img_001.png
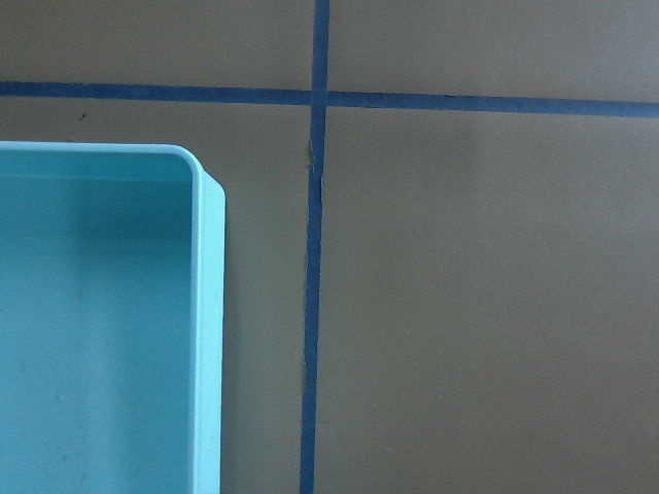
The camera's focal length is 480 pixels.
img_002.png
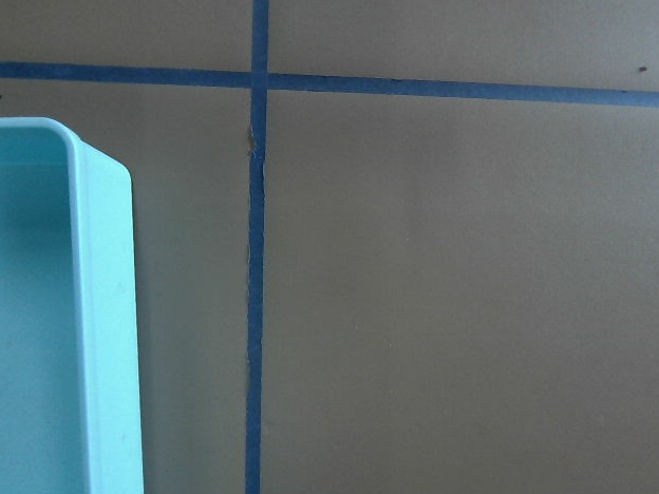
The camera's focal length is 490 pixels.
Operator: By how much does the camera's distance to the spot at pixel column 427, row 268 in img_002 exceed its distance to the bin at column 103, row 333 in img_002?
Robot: Roughly 8.1cm.
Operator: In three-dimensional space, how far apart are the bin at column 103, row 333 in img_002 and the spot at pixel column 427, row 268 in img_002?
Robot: Close to 20.2cm.
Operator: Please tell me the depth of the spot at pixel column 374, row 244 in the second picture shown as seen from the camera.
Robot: The spot at pixel column 374, row 244 in the second picture shown sits about 32.8cm away.
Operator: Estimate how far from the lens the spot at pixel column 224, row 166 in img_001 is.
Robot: The depth is 32.7cm.
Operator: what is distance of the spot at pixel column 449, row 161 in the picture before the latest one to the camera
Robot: Roughly 32.9cm from the viewpoint.
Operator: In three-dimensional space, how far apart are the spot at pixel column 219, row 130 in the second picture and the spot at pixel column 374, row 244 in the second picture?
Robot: My estimate is 12.6cm.
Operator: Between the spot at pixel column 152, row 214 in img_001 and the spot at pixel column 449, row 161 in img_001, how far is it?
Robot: Estimated: 20.7cm.
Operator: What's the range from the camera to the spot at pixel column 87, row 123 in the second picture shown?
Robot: About 30.8cm from the camera.
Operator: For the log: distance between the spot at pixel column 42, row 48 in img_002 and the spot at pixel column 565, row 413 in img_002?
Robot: Best guess: 42.6cm.
